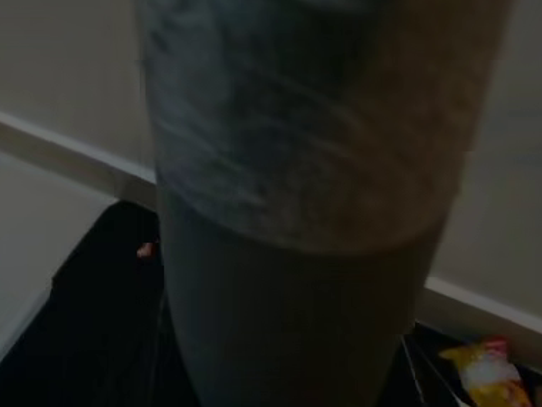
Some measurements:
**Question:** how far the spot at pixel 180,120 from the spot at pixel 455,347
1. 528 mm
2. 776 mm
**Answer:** 2

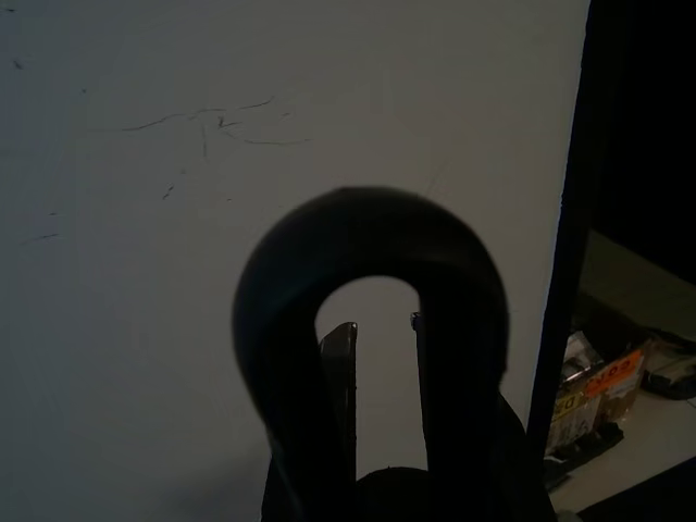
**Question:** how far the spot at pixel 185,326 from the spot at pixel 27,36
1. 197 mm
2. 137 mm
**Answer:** 1

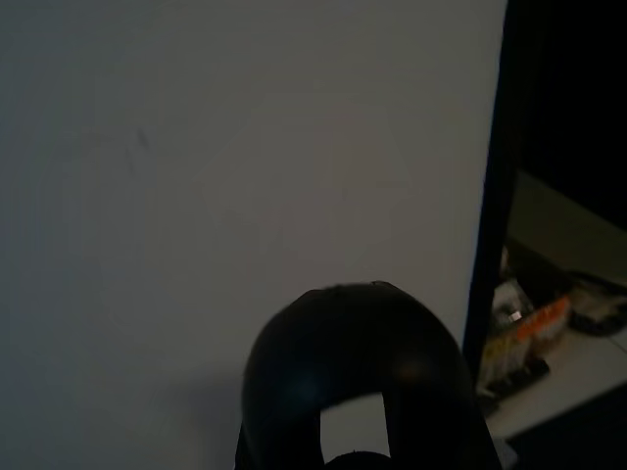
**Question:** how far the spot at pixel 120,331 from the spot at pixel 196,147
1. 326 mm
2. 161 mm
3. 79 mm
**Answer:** 2

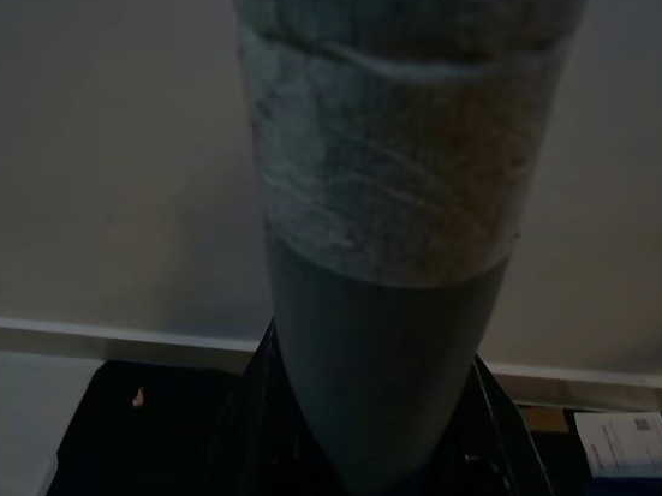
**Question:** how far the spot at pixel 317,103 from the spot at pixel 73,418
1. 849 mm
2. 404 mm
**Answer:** 1

